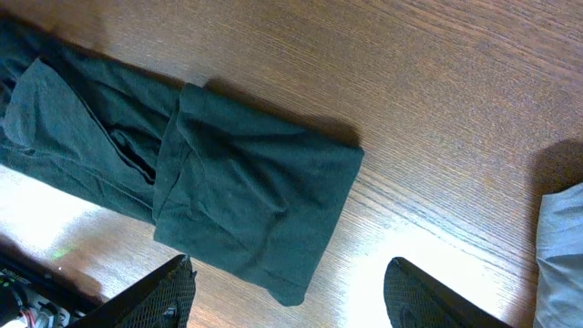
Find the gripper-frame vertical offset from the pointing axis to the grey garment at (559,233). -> Move the gripper 8.7cm down.
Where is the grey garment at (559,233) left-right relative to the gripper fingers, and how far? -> Estimate: 22.9cm to the right.
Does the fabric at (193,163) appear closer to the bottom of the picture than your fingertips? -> No.
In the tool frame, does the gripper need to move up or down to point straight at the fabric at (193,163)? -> It's down.
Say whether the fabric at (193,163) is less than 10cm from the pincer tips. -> no
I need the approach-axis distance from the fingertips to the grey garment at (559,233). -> Approx. 13.1cm.
